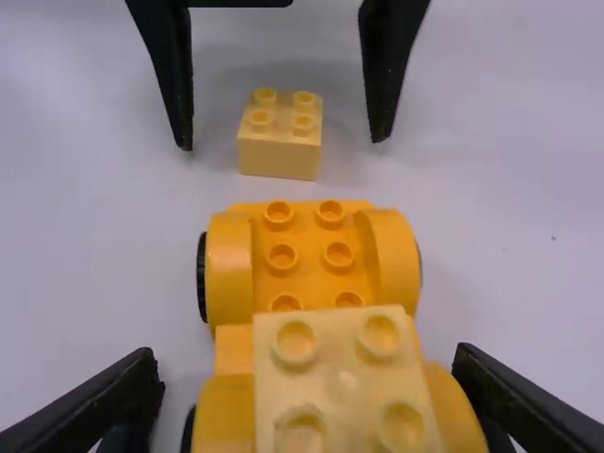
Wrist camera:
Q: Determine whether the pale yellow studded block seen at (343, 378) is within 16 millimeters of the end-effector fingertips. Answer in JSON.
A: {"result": false}
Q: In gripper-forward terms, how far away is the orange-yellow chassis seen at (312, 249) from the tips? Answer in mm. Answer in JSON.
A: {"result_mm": 26}
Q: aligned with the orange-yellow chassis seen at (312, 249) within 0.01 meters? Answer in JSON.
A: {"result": false}
